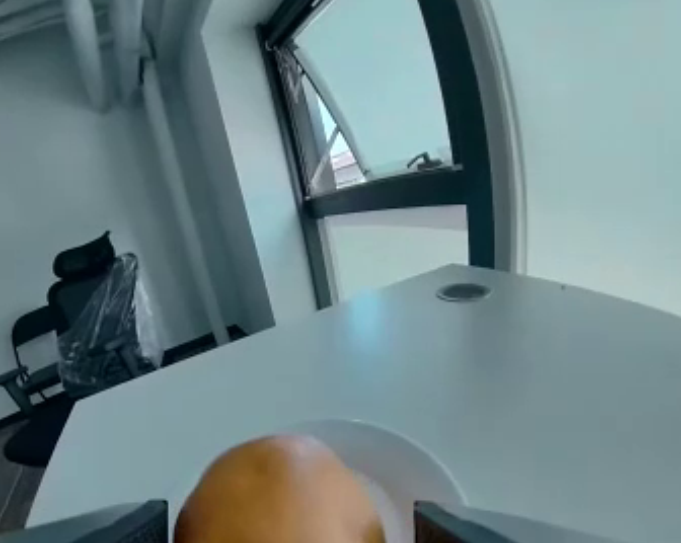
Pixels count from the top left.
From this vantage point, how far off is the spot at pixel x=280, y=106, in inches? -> 53.9
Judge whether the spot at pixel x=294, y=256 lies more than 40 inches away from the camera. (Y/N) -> Y
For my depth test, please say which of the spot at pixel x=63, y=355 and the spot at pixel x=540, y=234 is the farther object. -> spot at pixel x=63, y=355
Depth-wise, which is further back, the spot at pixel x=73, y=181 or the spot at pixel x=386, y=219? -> spot at pixel x=73, y=181
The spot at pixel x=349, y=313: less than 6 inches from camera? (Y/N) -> N
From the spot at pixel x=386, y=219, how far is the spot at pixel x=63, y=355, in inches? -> 56.7
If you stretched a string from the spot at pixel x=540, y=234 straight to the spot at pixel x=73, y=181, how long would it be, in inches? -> 97.6
